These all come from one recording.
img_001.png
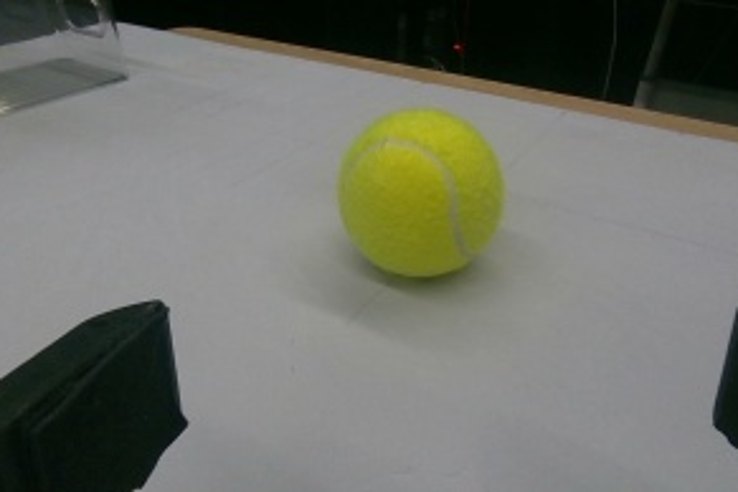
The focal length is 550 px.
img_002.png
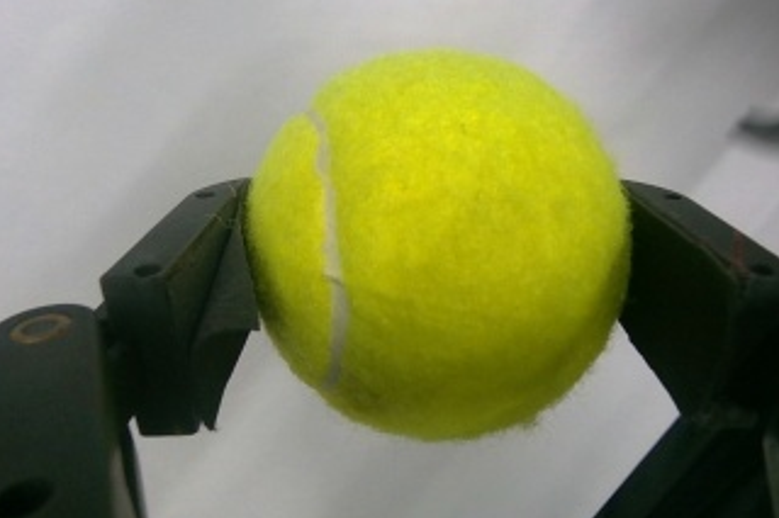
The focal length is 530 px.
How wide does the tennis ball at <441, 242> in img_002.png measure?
2.6 inches.
